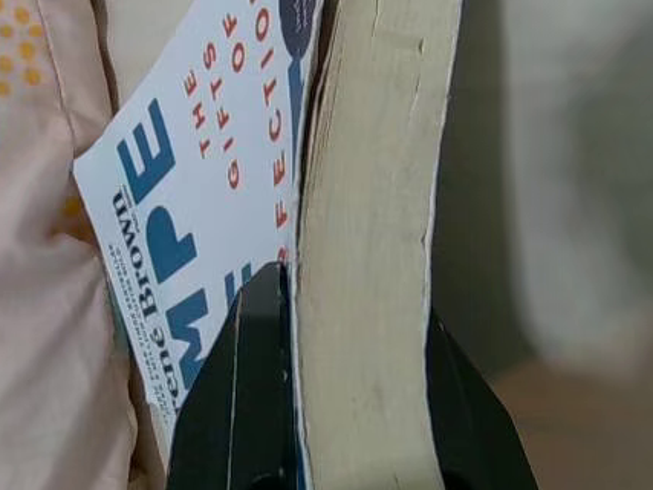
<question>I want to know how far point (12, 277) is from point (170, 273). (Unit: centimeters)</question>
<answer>9.7 centimeters.</answer>
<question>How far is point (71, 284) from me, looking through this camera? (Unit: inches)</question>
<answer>10.7 inches.</answer>
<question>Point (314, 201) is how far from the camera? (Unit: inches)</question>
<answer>3.0 inches.</answer>
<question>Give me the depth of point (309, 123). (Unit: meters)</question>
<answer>0.077 meters.</answer>
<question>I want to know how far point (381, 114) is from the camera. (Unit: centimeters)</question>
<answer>7.8 centimeters.</answer>
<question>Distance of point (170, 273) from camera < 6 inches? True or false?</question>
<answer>False.</answer>
